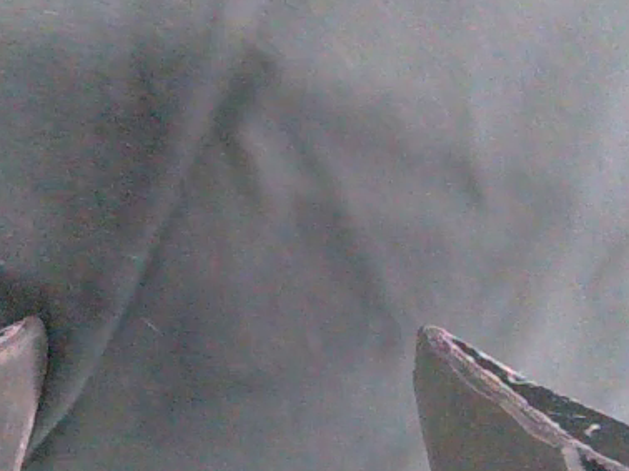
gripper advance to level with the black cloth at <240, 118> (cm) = 4.0
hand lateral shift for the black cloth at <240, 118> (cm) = right 0.3
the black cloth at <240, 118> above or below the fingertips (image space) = above
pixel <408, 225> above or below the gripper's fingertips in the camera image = above
